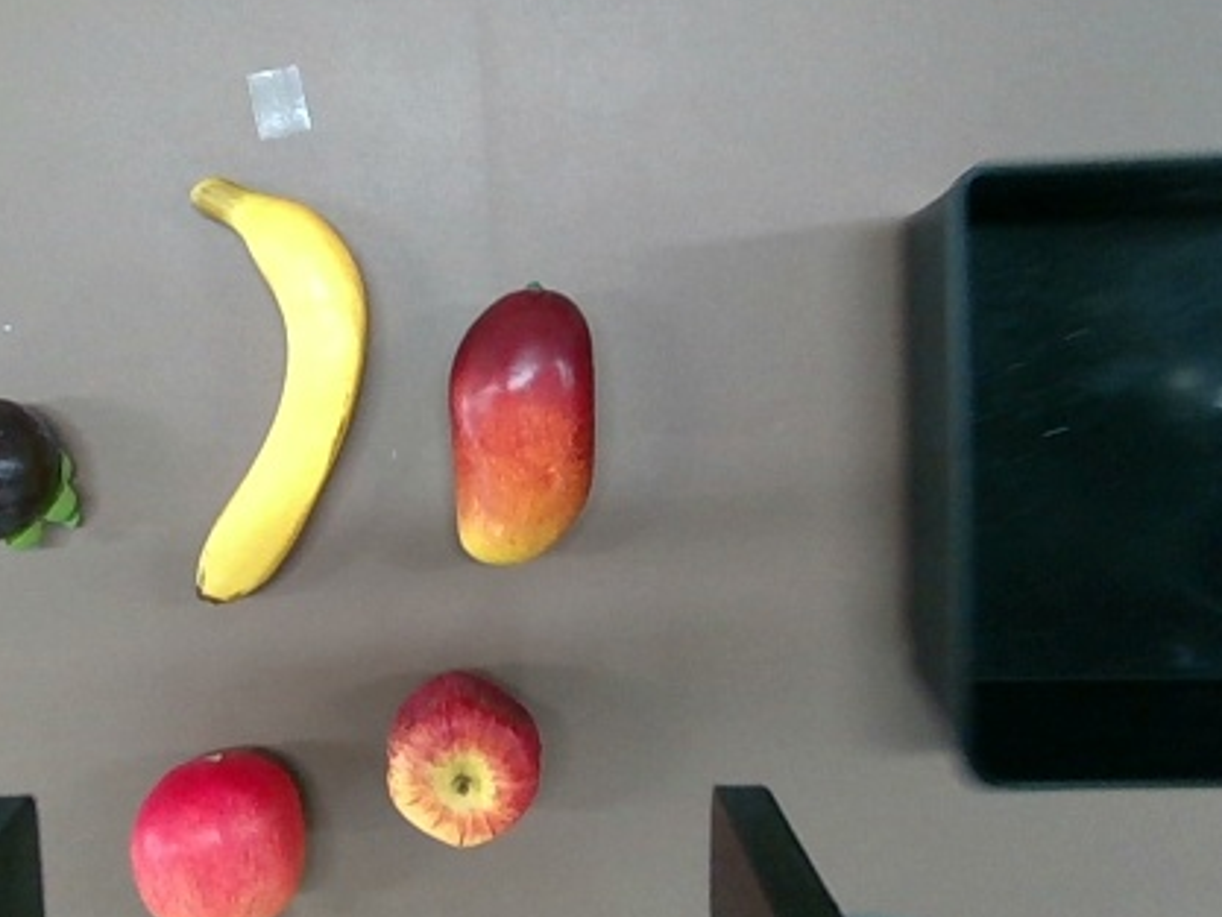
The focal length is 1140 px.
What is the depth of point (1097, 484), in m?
0.524
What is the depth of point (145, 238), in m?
0.520
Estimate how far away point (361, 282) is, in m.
0.504
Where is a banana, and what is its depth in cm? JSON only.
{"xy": [312, 273], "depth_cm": 49.2}
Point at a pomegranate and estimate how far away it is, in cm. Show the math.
Location: (221, 842)
Opposite edges: (130, 849), (303, 849)
Span in pixels = 303 − 130 = 173 px
Actual span ≈ 7.4 cm
Distance from the camera = focal length × actual span / span in pixels = 1140 × 7.4 / 173 = 48.8 cm
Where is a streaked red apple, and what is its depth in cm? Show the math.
Location: (461, 742)
Opposite edges: (464, 672), (464, 845)
Span in pixels = 845 − 672 = 173 px
Actual span ≈ 7.3 cm
Distance from the camera = focal length × actual span / span in pixels = 1140 × 7.3 / 173 = 48.1 cm
